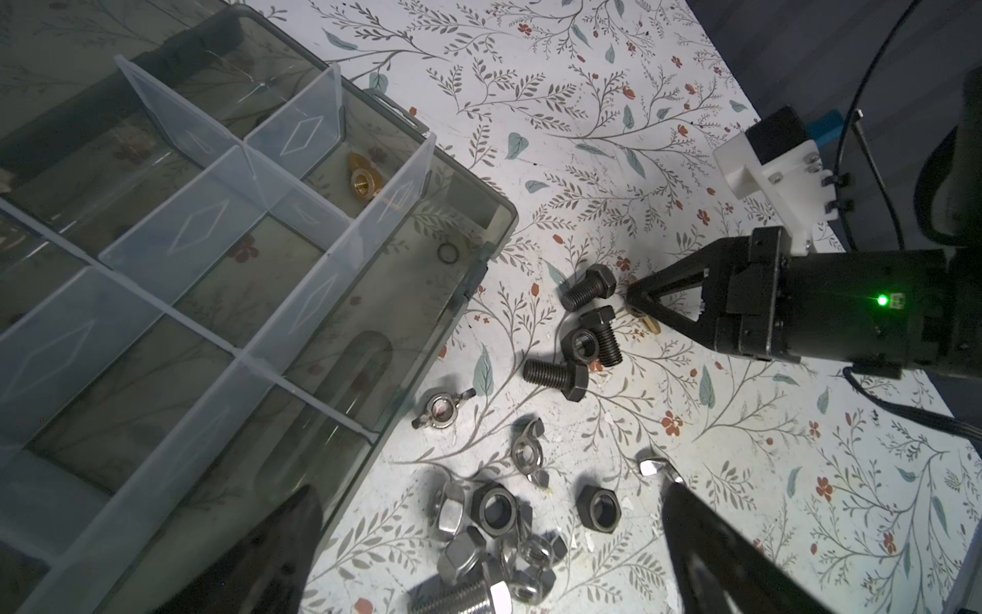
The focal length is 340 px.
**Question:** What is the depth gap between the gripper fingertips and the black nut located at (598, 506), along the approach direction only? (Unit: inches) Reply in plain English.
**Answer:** Roughly 3.2 in ahead of the tips.

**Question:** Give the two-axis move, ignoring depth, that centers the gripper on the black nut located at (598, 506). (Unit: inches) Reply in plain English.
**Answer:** Shift 2.7 in right and 4.7 in down.

